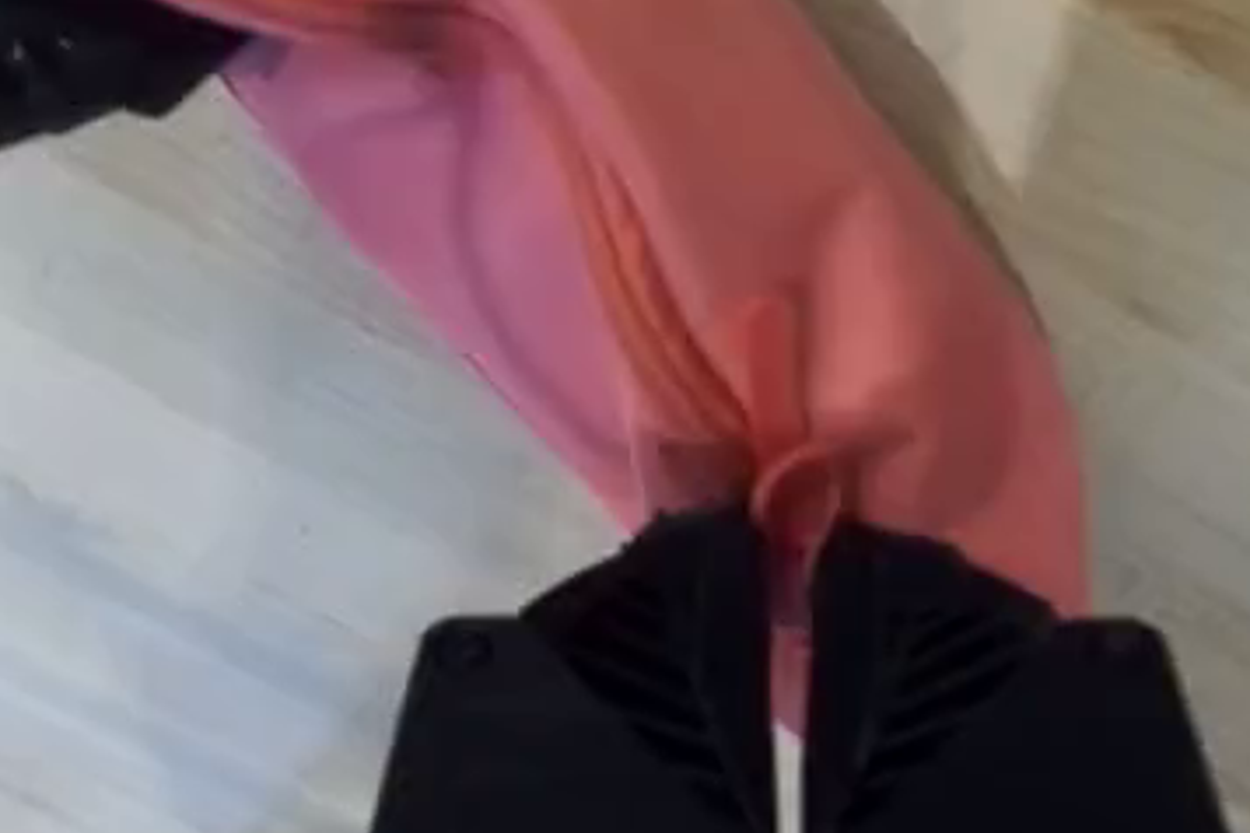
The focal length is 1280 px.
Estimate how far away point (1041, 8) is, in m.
0.237
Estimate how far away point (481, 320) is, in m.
0.230
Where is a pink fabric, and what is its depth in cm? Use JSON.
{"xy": [554, 99], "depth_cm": 19.8}
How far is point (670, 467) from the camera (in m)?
0.209
